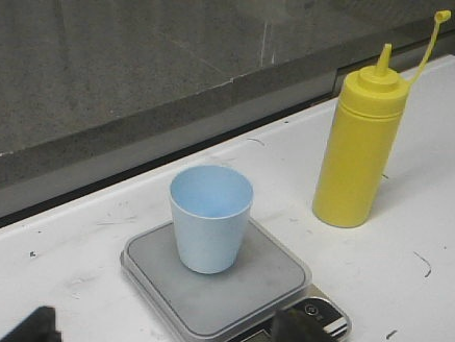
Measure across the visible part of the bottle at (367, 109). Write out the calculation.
Actual size ≈ 6.2 cm
Opposite edges: (338, 97), (399, 122)
Size in the image = √((399 − 338)² + (122 − 97)²) = 66 px
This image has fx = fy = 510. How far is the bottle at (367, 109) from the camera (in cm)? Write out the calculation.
Depth = focal length × actual size / size in the image = 510 × 6.2 / 66 = 47.9 cm
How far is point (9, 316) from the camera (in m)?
0.498
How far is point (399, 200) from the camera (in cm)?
62.3
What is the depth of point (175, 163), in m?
0.685
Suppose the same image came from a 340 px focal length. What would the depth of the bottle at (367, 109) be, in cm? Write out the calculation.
Depth = focal length × actual size / size in the image = 340 × 6.2 / 66 = 31.9 cm
